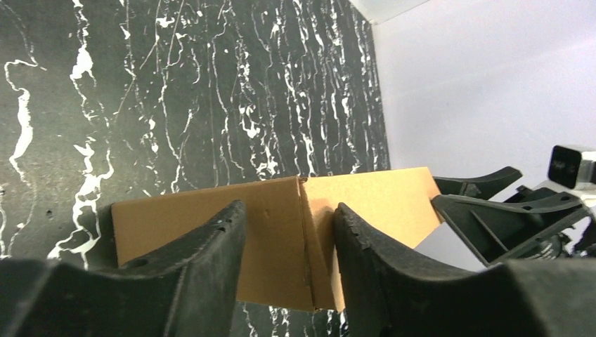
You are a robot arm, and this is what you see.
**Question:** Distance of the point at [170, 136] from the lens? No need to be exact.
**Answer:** 11 inches

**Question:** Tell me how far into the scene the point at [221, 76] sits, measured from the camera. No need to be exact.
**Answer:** 14 inches

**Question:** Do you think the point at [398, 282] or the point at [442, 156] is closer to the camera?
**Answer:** the point at [398, 282]

